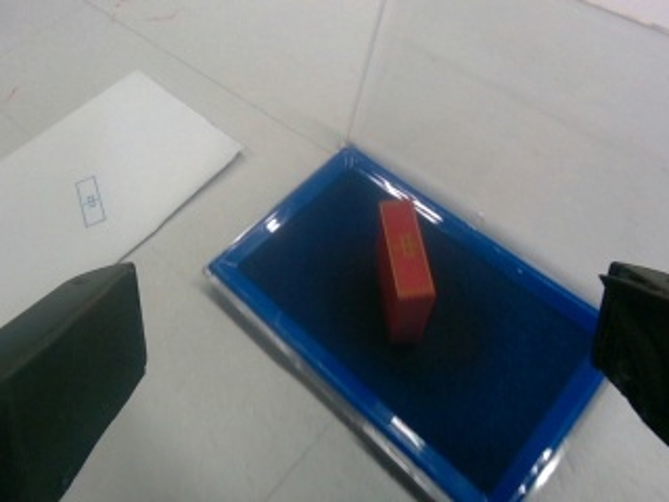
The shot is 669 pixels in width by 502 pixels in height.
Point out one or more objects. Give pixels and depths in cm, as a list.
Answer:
- small red block (406, 270): 12.7 cm
- shallow blue tray (281, 224): 18.6 cm

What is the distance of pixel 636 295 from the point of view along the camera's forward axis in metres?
0.080

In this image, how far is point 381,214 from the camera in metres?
0.137

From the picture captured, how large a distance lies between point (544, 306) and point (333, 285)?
7.6cm

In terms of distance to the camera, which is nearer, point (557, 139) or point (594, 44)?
point (557, 139)

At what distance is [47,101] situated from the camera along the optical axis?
0.843 ft

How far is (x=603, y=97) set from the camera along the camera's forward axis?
0.231 metres

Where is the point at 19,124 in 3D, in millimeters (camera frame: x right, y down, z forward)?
(-176, -71, 249)

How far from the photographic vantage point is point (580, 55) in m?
0.248

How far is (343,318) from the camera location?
165 mm

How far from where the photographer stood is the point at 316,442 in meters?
0.160

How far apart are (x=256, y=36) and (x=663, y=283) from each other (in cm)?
25.9

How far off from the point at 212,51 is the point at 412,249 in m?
0.207

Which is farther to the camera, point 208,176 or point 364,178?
point 208,176

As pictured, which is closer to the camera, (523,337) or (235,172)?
(523,337)

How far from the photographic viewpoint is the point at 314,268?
0.176m

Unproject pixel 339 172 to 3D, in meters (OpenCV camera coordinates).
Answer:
(0.002, -0.034, 0.198)

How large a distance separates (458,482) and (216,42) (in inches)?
10.31
